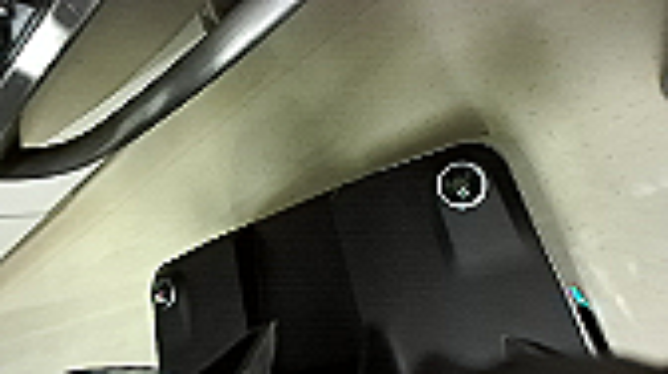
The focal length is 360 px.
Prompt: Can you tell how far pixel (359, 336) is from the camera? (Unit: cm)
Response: 46.8

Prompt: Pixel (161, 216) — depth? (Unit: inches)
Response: 43.5

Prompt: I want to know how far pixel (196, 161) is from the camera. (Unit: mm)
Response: 1030

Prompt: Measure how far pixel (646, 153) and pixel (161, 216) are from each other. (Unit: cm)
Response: 116.4

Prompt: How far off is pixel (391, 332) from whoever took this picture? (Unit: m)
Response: 0.429

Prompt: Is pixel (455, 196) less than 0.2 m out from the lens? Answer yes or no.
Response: no

